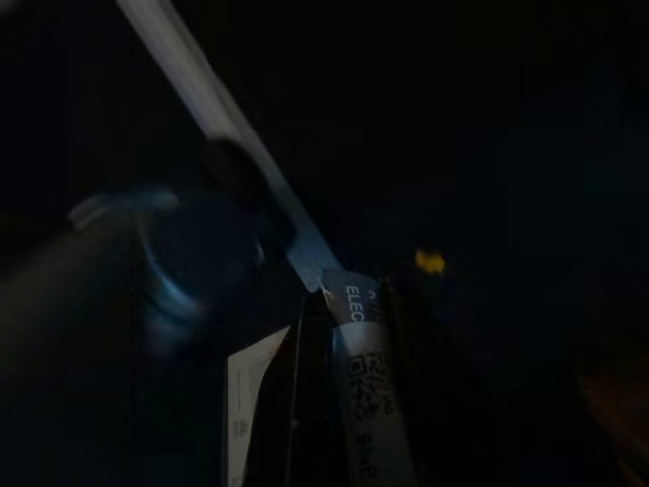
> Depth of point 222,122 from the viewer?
The depth is 0.556 m.
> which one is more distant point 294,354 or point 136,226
Probably point 136,226.
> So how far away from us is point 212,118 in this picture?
Approximately 0.560 m.
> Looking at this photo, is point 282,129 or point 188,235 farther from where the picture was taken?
Point 282,129 is farther.
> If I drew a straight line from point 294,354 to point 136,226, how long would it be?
It's about 0.185 m.
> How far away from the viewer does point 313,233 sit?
The depth is 0.584 m.
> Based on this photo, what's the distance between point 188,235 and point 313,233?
About 0.355 m, straight-line.
